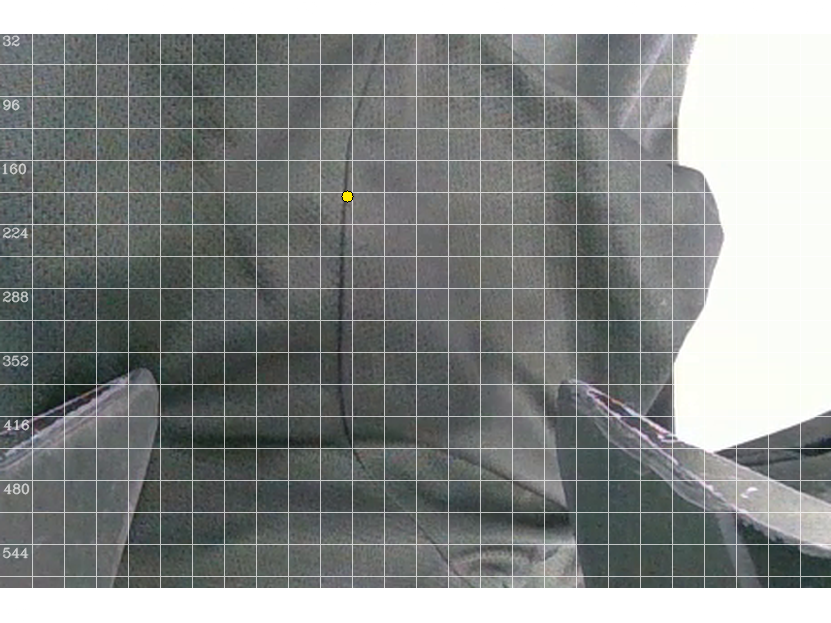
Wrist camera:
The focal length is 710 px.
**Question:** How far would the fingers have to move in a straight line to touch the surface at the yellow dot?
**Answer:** 5 cm

